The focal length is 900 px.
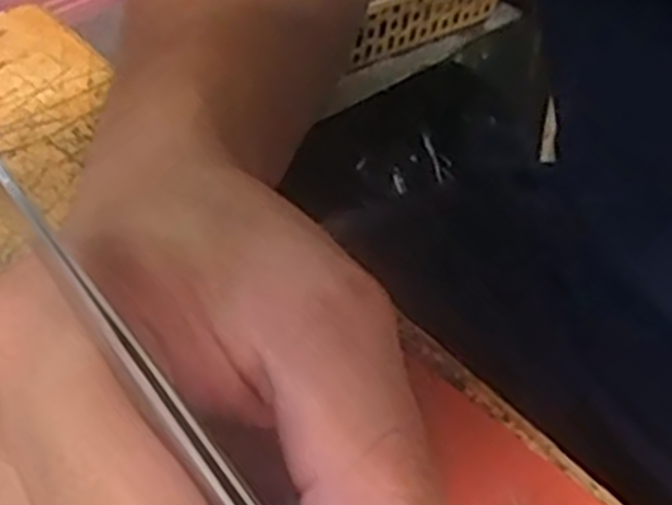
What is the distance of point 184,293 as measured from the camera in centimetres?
15.0

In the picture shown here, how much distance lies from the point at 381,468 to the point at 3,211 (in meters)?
0.194

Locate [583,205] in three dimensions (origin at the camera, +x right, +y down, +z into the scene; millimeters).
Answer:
(98, -20, 390)

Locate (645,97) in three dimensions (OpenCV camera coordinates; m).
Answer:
(0.104, -0.054, 0.331)

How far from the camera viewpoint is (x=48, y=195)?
29.5 cm

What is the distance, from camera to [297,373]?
5.98 inches

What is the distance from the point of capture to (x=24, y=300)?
13.3cm

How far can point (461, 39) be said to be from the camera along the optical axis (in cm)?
68.4

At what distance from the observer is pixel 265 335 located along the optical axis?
0.155 meters

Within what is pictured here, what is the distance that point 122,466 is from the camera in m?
0.121

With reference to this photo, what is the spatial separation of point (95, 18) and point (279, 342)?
36.4cm

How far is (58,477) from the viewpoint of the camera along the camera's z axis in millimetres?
120

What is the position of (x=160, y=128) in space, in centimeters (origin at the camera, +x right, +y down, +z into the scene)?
(-4.3, -3.0, 21.7)

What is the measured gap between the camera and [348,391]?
0.149 metres
